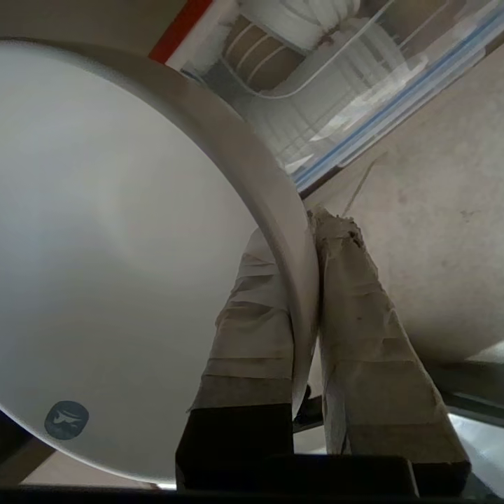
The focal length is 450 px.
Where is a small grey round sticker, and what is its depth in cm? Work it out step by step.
Position in the image: (68, 415)
Opposite edges: (49, 411), (83, 428)
Size in the image = √((83 − 49)² + (428 − 411)²) = 38 px
True size ≈ 1.1 cm
Depth = focal length × true size / size in the image = 450 × 1.1 / 38 = 13.0 cm
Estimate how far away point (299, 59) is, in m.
0.413
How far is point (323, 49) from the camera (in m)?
0.403
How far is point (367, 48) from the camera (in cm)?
38.3
